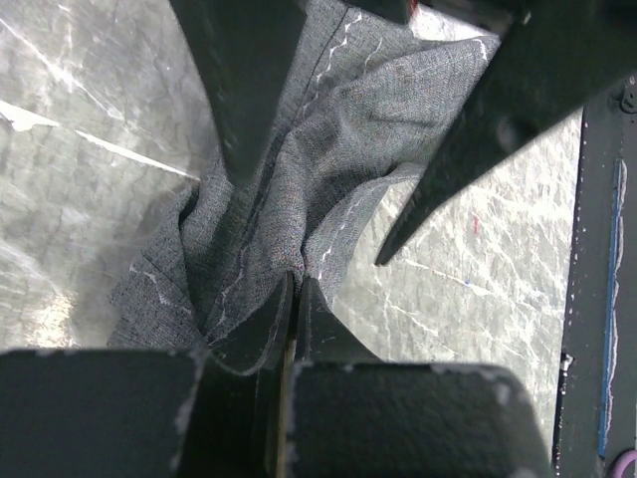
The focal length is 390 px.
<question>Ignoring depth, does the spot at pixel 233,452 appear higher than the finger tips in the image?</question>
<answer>no</answer>
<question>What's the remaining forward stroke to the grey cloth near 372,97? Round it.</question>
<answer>13cm</answer>
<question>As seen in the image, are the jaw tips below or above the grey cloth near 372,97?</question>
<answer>below</answer>
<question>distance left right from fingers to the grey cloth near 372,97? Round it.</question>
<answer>4cm right</answer>
